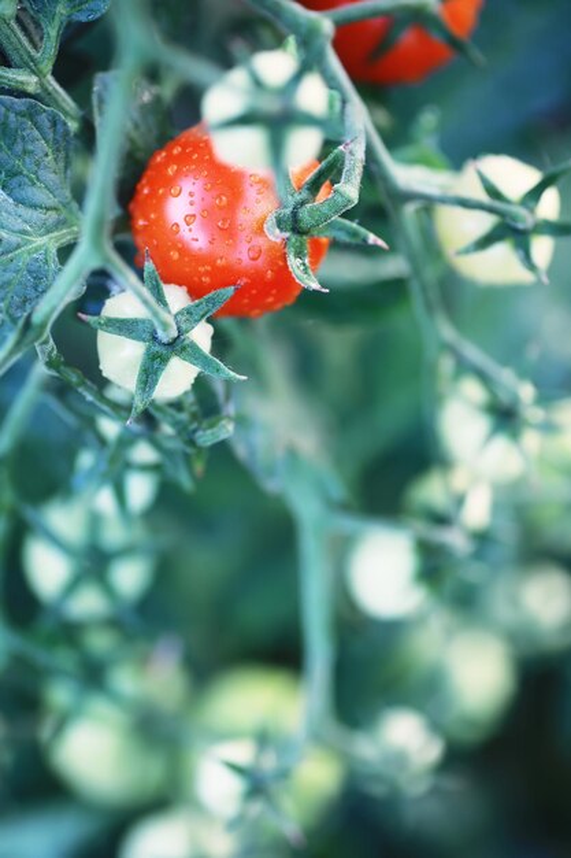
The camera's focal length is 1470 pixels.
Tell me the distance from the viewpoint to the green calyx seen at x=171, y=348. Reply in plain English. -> The camera is 18.2 cm from the green calyx seen at x=171, y=348.
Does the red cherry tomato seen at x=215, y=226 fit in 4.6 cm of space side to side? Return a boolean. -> True
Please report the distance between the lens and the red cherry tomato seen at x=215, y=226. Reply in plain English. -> Somewhere near 18.8 cm.
